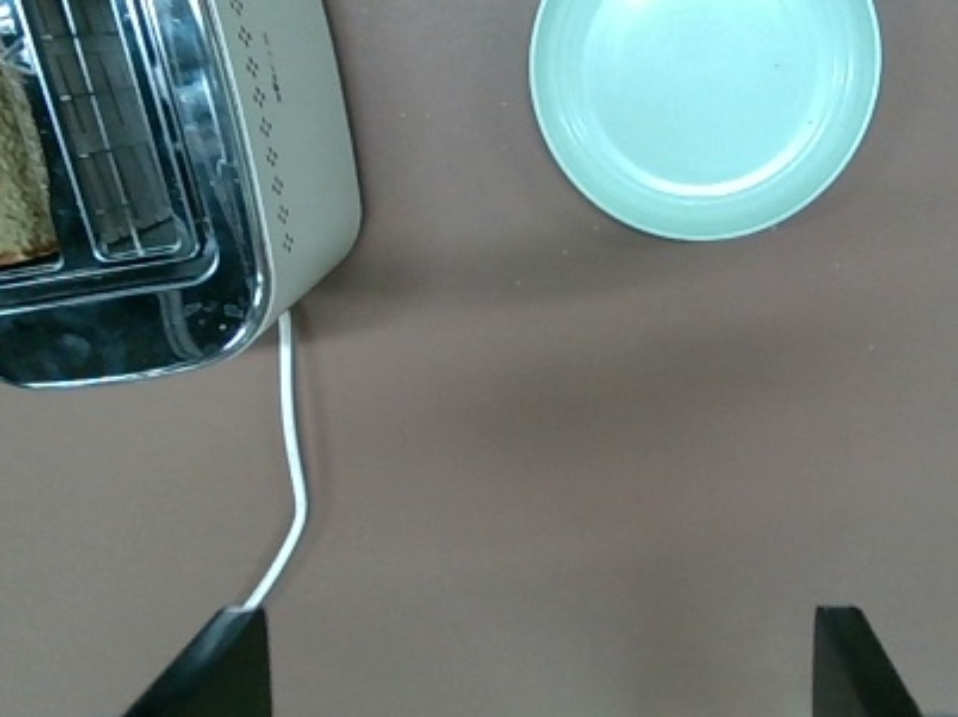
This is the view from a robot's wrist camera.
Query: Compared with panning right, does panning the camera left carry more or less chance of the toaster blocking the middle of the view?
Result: more
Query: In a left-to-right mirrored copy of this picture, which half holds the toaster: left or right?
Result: right
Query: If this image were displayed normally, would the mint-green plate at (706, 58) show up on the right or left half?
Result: right
